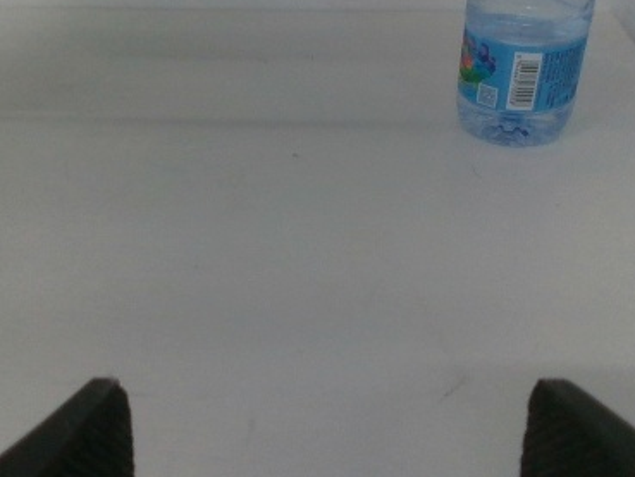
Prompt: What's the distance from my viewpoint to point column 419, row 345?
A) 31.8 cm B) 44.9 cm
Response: A

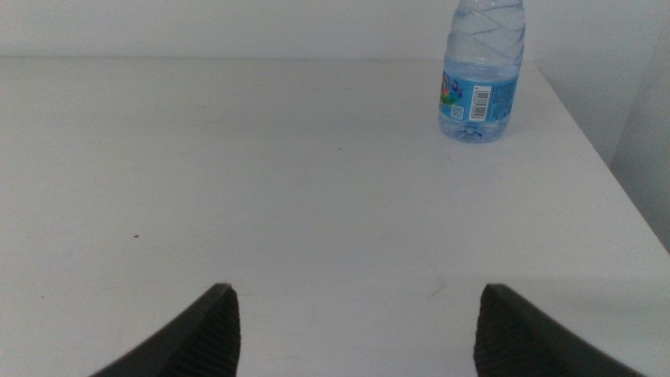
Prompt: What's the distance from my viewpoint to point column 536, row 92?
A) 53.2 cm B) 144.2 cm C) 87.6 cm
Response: A

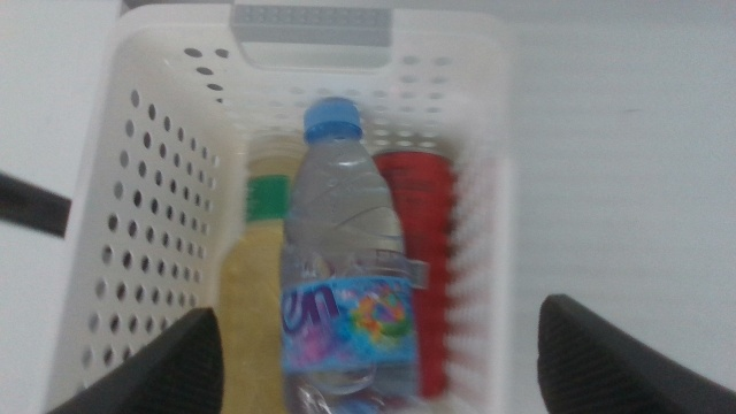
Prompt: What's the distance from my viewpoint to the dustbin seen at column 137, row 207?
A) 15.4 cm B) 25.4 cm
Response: B

